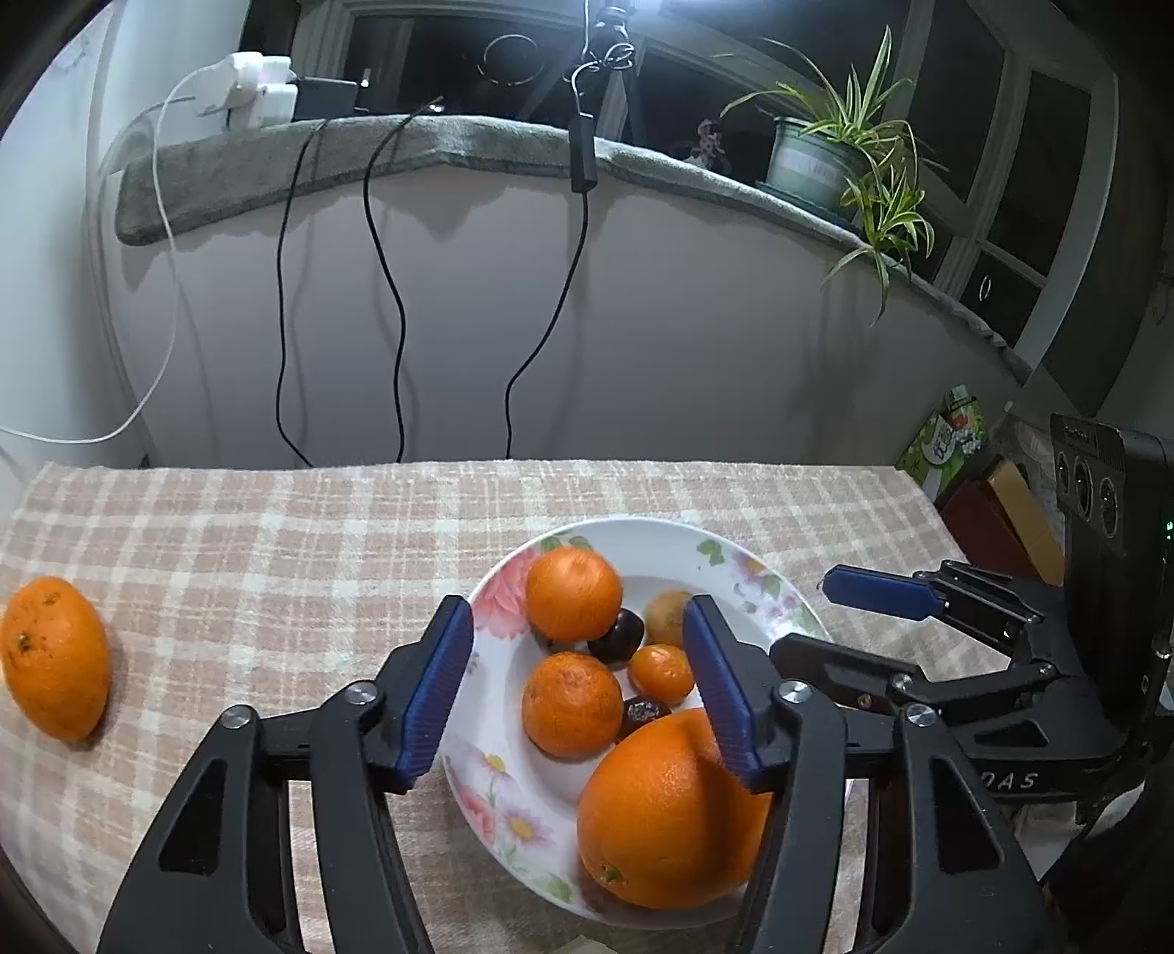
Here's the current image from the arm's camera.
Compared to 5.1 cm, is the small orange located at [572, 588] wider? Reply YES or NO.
NO
